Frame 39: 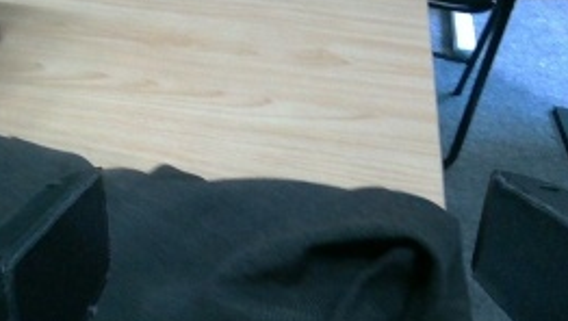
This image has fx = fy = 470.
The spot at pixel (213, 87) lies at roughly 32 cm from the camera.
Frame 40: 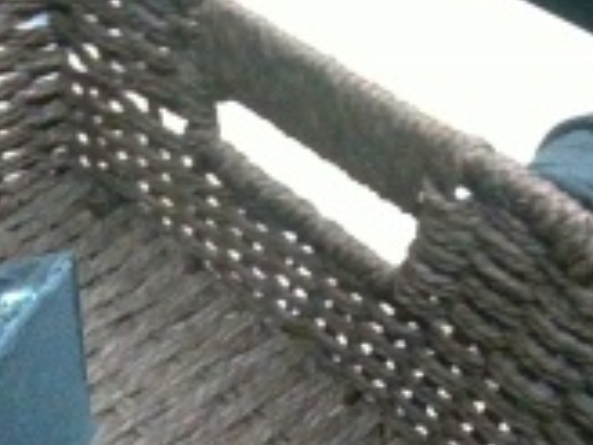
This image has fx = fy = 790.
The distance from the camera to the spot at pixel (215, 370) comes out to 27 cm.
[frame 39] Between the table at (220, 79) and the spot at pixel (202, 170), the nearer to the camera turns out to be the spot at pixel (202, 170).
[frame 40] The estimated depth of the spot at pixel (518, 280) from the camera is 19 cm.
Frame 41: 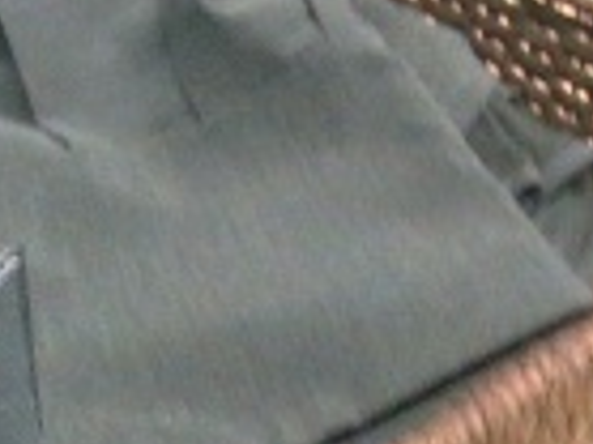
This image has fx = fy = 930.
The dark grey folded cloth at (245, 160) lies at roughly 29 cm from the camera.
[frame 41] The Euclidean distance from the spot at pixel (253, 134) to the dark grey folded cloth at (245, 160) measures 1 cm.
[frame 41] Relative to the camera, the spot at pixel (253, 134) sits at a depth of 29 cm.
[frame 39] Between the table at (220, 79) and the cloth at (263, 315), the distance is 22 cm.
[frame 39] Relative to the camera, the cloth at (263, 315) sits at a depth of 14 cm.
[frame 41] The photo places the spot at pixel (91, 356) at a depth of 23 cm.
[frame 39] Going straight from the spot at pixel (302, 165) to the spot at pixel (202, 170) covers 6 cm.
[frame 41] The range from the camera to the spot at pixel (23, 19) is 30 cm.
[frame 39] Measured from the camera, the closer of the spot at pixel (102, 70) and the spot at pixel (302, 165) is the spot at pixel (302, 165).
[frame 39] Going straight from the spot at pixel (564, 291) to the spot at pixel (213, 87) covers 27 cm.
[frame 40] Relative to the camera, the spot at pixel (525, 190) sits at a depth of 18 cm.
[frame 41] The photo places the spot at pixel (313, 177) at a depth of 28 cm.
